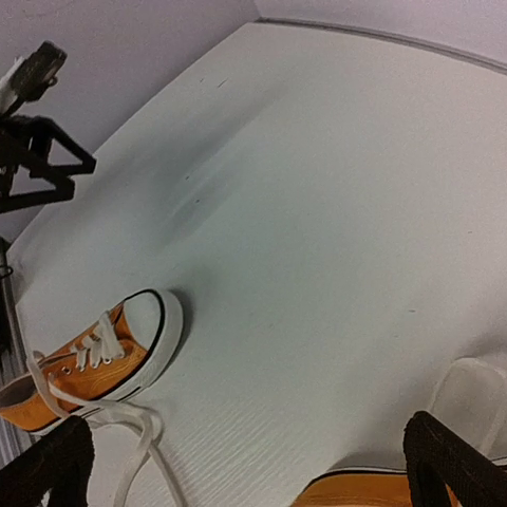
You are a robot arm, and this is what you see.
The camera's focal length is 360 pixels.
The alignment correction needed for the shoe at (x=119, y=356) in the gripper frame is 5 in to the left and 5 in down.
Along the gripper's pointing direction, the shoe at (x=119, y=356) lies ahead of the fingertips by 7 in.
